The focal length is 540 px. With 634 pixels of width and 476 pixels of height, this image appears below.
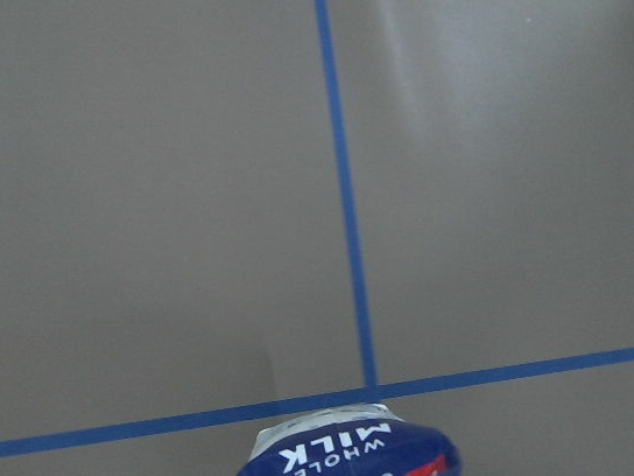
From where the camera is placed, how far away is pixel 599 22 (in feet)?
1.61

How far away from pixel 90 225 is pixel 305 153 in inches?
6.65

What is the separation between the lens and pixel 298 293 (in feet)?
1.30

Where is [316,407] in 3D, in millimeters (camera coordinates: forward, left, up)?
(376, 0, -119)

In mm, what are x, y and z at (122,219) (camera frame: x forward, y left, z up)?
(398, 142, 13)

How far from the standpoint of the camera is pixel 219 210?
40.8 centimetres

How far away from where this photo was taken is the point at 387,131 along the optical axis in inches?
17.31

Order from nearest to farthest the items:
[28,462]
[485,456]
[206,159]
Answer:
[28,462] < [485,456] < [206,159]

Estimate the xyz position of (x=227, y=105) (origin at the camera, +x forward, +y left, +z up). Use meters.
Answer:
(0.431, 0.070, 0.104)

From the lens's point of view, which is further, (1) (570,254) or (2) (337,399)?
(1) (570,254)

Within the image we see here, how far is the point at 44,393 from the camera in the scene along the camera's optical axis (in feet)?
1.18

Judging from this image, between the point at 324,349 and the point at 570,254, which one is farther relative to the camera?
the point at 570,254

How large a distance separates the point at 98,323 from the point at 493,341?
285 millimetres

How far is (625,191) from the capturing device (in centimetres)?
44.8

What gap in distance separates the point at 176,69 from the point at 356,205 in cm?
17.9

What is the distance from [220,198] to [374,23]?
20.2 centimetres

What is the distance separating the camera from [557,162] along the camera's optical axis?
0.45 m

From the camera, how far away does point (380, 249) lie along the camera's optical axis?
412 mm

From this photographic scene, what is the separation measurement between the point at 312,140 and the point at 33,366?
25.8 centimetres

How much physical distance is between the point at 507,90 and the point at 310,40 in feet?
0.56

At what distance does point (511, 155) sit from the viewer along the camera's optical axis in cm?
44.5

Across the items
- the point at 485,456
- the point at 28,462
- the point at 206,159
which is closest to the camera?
the point at 28,462
